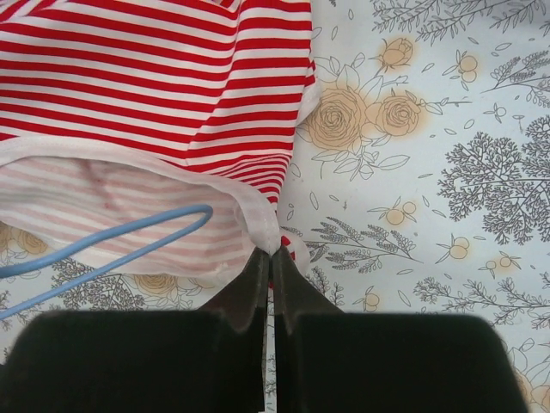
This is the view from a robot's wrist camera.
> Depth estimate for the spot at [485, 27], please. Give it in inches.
About 8.2 inches.
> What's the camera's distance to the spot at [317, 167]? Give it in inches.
About 9.1 inches.
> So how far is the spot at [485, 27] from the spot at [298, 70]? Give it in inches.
About 4.7 inches.
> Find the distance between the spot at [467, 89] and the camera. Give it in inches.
About 8.4 inches.
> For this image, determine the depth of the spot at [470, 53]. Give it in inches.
About 8.3 inches.
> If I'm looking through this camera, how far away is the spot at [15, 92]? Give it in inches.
About 7.9 inches.
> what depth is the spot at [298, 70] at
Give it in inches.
About 8.1 inches.
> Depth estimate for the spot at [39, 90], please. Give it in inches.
About 8.0 inches.
